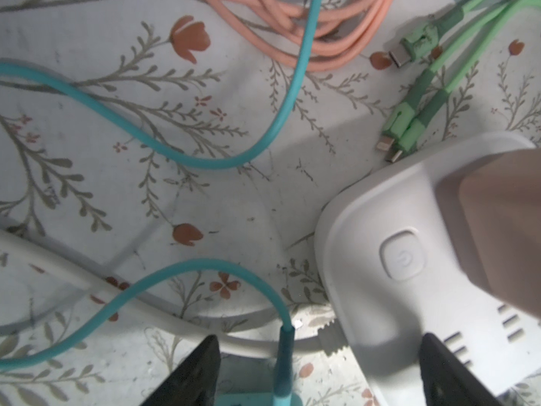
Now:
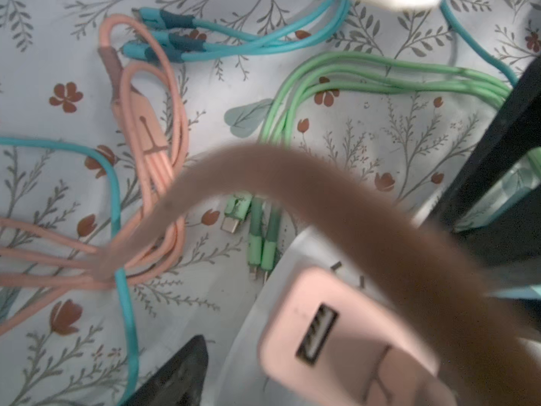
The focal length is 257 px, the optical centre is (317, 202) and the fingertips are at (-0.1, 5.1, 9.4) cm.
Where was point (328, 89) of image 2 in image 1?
out of view
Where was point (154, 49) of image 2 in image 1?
out of view
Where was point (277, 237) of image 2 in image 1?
[427, 124]
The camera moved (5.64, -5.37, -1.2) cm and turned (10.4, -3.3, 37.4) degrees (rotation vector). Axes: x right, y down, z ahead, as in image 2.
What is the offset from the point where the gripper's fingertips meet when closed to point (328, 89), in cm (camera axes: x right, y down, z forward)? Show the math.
Same point in image 1: out of view, so can't triangulate
Estimated depth ≈ 15.1 cm
Right of the camera ≈ 0.6 cm
Down from the camera ≈ -6.3 cm
Offset = (right, down, depth) − fingertips = (0.6, -6.3, 15.1) − (-0.1, 5.1, 9.4) = (0.7, -11.4, 5.7) cm
Would closing now pinch that exact spot? no
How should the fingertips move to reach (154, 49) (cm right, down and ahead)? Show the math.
Same point in image 1: out of view, so can't triangulate
Estimated depth ≈ 13.6 cm
Right of the camera ≈ -8.7 cm
Down from the camera ≈ -7.6 cm
Offset = (right, down, depth) − fingertips = (-8.7, -7.6, 13.6) − (-0.1, 5.1, 9.4) = (-8.6, -12.7, 4.2) cm
Would closing now pinch that exact spot? no
